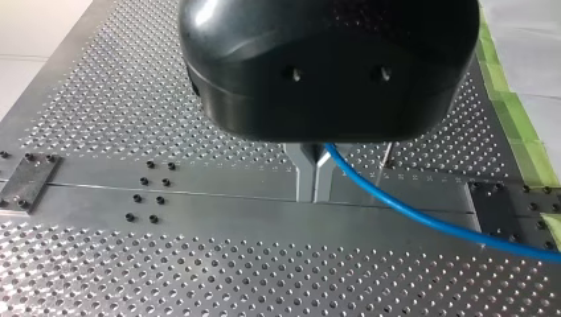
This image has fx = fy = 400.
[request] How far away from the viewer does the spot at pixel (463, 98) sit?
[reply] The estimated depth of the spot at pixel (463, 98) from the camera is 68.9 cm.
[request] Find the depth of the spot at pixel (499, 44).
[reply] Seen from the camera, the spot at pixel (499, 44) lies at a depth of 80.8 cm.
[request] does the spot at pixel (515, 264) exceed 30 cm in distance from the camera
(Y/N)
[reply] Y
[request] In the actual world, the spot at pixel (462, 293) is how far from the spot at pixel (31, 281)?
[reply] The spot at pixel (462, 293) and the spot at pixel (31, 281) sit about 49.1 cm from each other.
